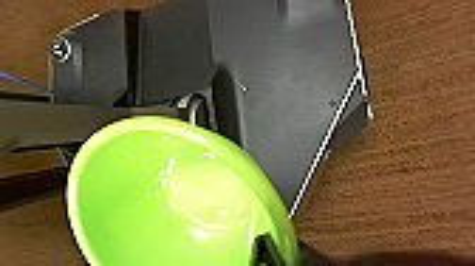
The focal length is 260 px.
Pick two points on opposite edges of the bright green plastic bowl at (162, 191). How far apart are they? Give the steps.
Real size: about 10.9 cm
Edges: (69, 191), (272, 191)
Apparent size = 272 - 69 = 203 px
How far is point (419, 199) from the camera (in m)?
0.636
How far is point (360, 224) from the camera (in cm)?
65.2
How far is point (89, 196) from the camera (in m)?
0.142
